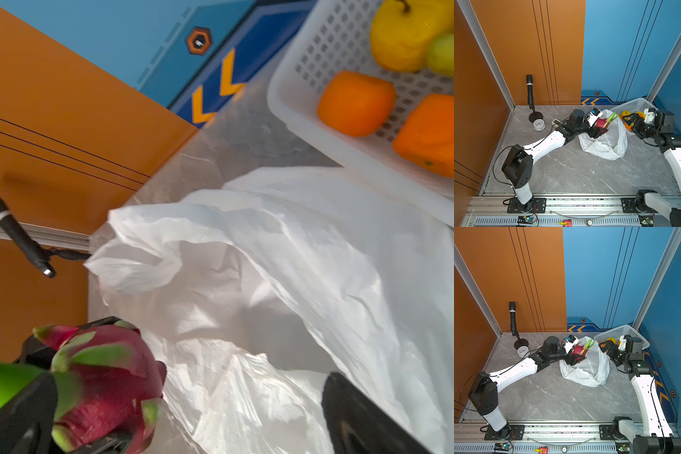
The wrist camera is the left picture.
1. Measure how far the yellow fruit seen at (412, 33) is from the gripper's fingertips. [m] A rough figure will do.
0.35 m
